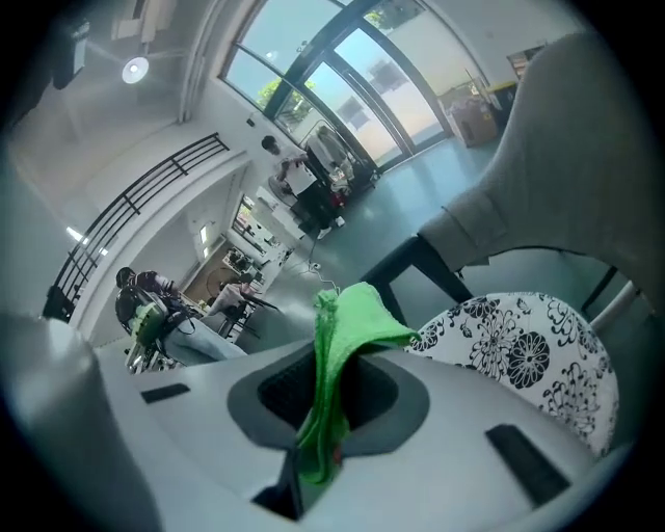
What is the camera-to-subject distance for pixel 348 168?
251.0 centimetres

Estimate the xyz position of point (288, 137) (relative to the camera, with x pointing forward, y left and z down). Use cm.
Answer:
(269.1, 88.9, -263.1)

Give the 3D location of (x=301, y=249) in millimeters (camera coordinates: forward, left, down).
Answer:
(3134, 592, -280)

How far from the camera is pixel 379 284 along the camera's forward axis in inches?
9.02

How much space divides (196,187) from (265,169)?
63.32 inches

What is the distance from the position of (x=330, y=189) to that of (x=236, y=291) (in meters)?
2.442

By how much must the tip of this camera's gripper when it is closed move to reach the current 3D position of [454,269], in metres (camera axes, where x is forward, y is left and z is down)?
(0.118, -0.215, -0.043)

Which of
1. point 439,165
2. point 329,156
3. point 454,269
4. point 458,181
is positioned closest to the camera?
point 454,269

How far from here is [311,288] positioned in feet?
5.789

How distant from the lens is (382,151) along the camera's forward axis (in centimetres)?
243.1

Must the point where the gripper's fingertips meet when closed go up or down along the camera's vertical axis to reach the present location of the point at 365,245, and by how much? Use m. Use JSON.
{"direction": "up", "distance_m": 0.236}

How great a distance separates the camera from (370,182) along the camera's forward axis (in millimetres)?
2573

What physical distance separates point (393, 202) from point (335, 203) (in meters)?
1.574

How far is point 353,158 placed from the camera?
7.857 ft

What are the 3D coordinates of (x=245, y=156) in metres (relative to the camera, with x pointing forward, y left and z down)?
(3.052, 2.044, -2.576)

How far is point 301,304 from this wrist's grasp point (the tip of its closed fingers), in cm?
164.5

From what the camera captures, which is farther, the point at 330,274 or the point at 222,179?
the point at 222,179

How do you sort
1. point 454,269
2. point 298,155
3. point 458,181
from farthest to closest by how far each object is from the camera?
1. point 298,155
2. point 458,181
3. point 454,269

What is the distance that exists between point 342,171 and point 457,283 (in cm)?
288.1

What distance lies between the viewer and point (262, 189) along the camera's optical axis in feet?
11.236

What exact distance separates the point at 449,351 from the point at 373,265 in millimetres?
1080

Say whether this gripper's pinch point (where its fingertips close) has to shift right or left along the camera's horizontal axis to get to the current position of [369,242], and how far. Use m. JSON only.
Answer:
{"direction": "right", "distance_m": 0.397}

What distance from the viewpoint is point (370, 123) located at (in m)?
2.115

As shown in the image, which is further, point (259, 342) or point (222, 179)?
point (222, 179)

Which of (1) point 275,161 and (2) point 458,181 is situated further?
(1) point 275,161

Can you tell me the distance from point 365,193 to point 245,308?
355.1cm

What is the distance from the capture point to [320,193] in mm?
2233
